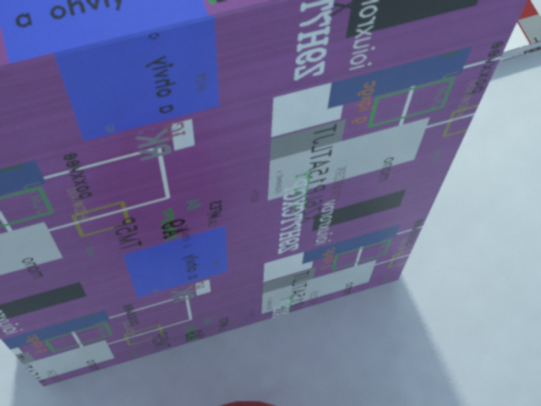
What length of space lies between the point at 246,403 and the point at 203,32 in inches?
9.24

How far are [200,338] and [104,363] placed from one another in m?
0.055

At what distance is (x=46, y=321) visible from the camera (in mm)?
395

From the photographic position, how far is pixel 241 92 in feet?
0.897

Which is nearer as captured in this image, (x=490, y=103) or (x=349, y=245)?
(x=349, y=245)

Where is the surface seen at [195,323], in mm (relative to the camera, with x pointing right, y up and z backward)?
(-40, -65, -465)

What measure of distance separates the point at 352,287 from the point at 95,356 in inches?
5.81

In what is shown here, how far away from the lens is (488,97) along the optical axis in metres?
0.569

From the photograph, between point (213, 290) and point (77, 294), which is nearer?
point (77, 294)

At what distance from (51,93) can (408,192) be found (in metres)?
0.197

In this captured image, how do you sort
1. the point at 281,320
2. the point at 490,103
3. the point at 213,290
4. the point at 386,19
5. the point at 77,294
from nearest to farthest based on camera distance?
1. the point at 386,19
2. the point at 77,294
3. the point at 213,290
4. the point at 281,320
5. the point at 490,103

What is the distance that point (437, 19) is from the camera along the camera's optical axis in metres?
0.271

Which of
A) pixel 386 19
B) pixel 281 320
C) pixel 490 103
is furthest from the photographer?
pixel 490 103

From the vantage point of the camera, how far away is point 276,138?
1.010ft

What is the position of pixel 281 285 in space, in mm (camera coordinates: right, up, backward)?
(6, -43, -454)

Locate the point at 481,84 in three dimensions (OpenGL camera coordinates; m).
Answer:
(0.078, 0.044, -0.320)

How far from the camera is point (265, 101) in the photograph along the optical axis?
0.927 ft

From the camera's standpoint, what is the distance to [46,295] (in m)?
0.368

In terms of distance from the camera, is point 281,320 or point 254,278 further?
point 281,320

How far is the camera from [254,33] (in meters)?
0.247

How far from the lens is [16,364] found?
486mm

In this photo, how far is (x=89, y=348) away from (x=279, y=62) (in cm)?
23.7

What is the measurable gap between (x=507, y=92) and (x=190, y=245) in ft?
0.958
